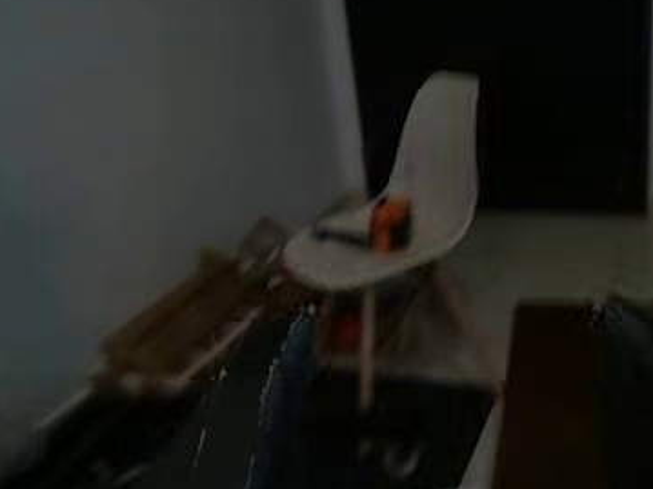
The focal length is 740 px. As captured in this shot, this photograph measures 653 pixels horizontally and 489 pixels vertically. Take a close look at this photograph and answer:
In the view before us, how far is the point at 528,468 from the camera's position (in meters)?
0.453

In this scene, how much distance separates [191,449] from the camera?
8.0 cm

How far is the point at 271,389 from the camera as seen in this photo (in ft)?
0.289

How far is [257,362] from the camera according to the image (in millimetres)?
92

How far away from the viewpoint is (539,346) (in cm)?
57.8
